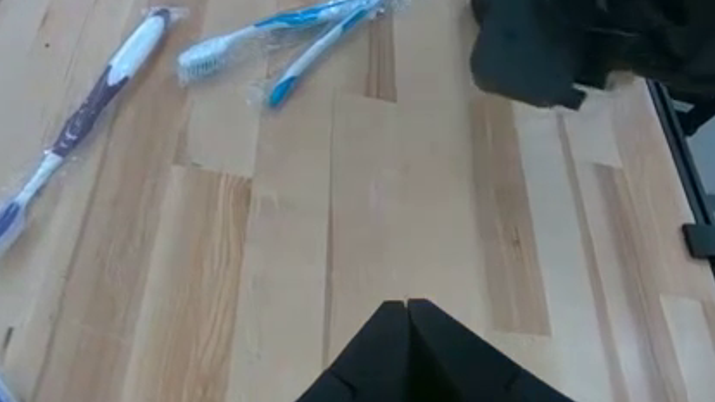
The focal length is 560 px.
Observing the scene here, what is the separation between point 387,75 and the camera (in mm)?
390

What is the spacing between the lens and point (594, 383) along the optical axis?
1.013 ft

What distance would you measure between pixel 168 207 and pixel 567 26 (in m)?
0.21

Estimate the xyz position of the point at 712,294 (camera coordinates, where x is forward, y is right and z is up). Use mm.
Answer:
(375, 242, -64)

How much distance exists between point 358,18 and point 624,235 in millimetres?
237

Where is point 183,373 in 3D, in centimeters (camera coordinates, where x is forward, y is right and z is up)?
(24.7, -7.8, -7.7)

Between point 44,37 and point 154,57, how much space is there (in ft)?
0.20

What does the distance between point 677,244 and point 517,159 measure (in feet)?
0.43

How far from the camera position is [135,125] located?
30.8cm

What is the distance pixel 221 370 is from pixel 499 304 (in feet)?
0.52

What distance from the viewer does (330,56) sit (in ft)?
1.26

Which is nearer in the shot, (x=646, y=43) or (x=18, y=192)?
(x=646, y=43)

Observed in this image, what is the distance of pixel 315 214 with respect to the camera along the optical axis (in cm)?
31.2

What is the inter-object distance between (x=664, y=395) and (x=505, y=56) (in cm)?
21.9

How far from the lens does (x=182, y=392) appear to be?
243 mm

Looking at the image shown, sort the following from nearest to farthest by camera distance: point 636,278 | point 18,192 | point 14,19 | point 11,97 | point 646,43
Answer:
point 646,43 < point 18,192 < point 11,97 < point 14,19 < point 636,278

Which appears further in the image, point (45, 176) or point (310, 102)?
point (310, 102)

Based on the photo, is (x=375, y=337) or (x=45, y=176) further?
(x=45, y=176)

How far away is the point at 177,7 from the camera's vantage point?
364 mm

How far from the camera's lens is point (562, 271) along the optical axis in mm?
345

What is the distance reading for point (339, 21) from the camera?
39.1 cm

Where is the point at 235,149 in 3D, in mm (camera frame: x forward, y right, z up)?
(320, -69, 29)

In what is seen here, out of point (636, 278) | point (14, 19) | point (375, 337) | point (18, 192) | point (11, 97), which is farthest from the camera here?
point (636, 278)
